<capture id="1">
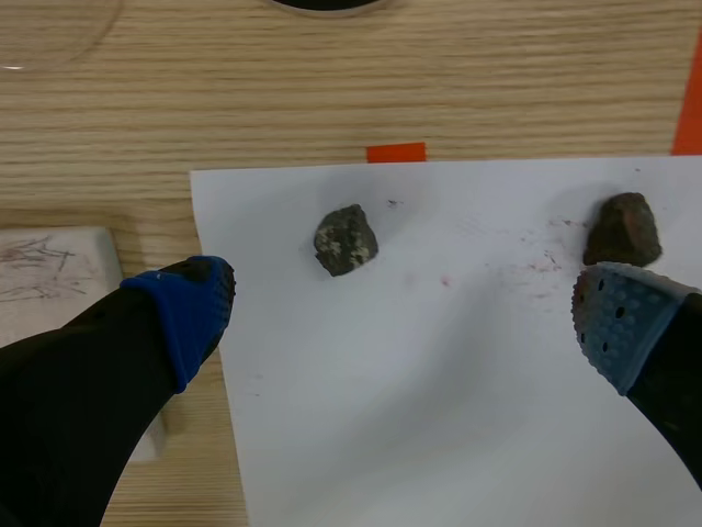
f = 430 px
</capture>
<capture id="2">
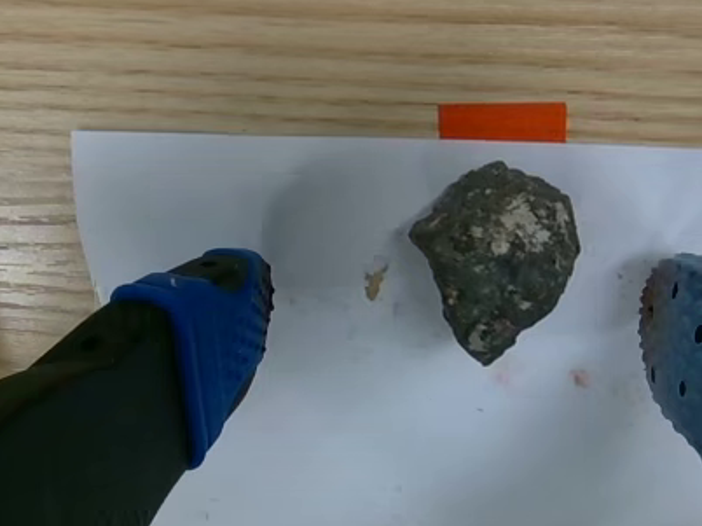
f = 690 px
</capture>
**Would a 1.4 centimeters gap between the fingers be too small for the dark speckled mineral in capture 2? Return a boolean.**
true

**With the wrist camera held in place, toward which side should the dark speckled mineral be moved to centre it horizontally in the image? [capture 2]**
left

